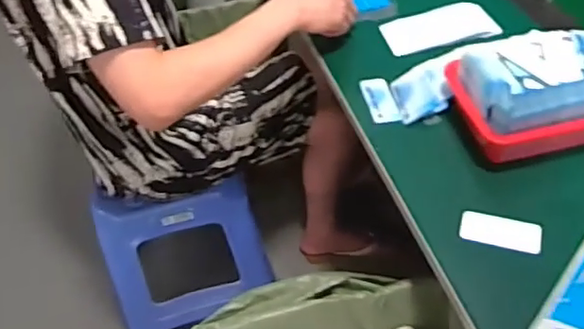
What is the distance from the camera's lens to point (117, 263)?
111.7cm

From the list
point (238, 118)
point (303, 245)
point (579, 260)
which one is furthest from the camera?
point (303, 245)

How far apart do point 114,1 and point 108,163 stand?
38.0cm

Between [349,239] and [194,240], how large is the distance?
1.404 feet

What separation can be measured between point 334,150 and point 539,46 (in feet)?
1.865

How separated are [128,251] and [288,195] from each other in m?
0.765

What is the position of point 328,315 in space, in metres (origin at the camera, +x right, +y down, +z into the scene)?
(0.048, 0.199, 0.767)

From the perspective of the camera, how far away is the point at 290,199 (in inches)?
71.02

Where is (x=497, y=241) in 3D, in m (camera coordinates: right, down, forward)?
(0.224, 0.084, 0.631)

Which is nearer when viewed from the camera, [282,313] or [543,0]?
[282,313]

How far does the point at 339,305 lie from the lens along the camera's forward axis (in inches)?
30.10

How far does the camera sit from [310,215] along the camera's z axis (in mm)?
1416

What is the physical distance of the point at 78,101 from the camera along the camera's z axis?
85.1 centimetres

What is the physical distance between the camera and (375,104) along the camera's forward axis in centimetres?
80.3

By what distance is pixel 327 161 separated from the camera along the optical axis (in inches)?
49.68

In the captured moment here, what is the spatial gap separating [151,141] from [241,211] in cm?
26.5

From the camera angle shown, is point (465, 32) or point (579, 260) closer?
point (579, 260)

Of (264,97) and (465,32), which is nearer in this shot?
(465,32)

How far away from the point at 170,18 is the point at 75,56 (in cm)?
24.5

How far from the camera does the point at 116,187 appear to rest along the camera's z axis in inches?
40.06

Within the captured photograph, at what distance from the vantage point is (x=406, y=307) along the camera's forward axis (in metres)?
0.770

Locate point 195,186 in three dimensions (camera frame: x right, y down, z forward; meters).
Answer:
(-0.173, 0.040, 1.037)

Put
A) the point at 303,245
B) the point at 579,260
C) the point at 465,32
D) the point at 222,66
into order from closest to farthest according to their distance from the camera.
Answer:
1. the point at 579,260
2. the point at 222,66
3. the point at 465,32
4. the point at 303,245
